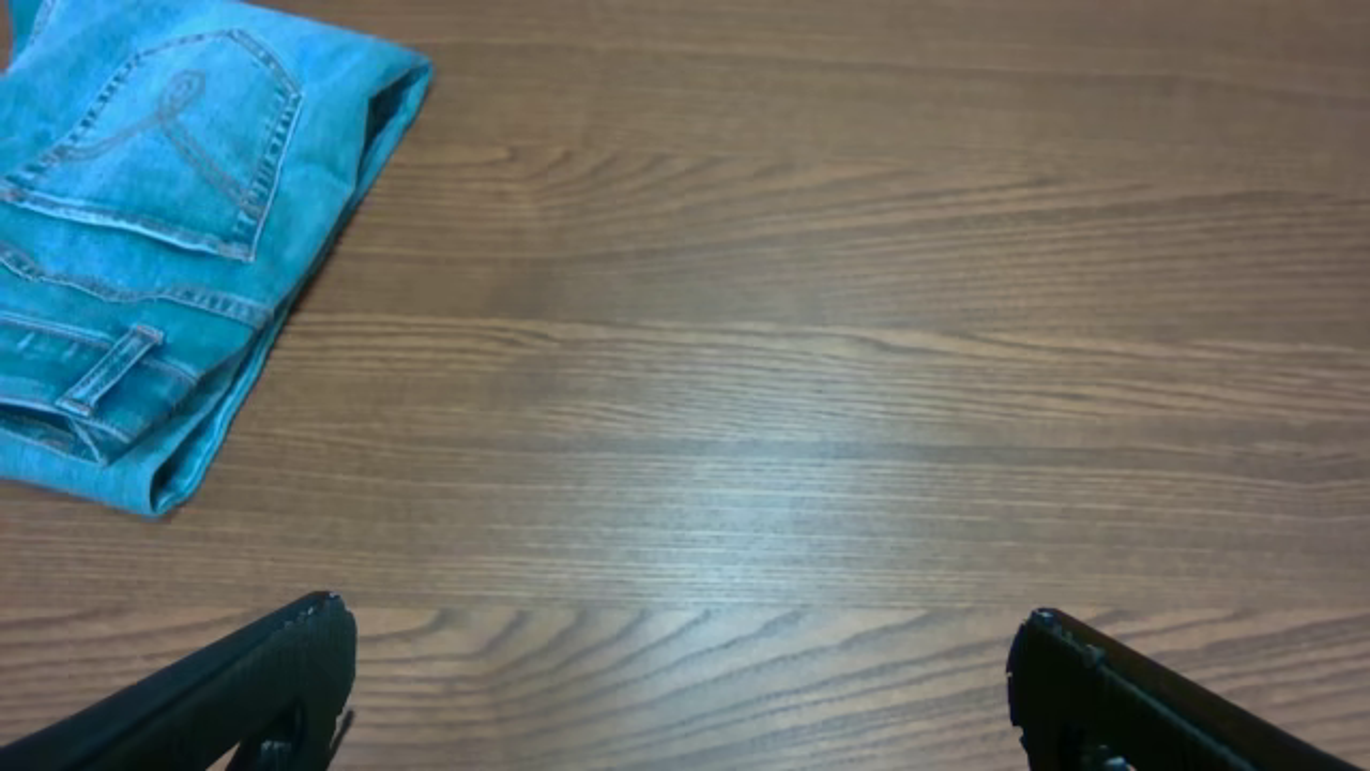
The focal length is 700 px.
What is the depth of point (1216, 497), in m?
0.403
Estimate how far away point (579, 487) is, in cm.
37.3
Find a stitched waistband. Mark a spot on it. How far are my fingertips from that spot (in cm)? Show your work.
Where the fingertips would meet: at (679, 633), depth ≈ 9.5 cm
Stitched waistband: at (88, 386), depth ≈ 30.4 cm
Ahead = object depth − fingertip depth = 30.4 − 9.5 = 20.9 cm
Right of the fingertips ≈ -26.3 cm
Down from the fingertips ≈ -3.4 cm
Straight-line distance = √(ahead² + right² + down²) = √(20.9² + (-26.3)² + (-3.4)²) = 33.8 cm
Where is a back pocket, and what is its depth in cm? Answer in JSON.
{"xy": [163, 168], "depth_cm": 36.3}
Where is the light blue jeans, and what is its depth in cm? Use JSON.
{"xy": [206, 116], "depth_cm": 37.3}
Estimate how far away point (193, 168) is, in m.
0.366
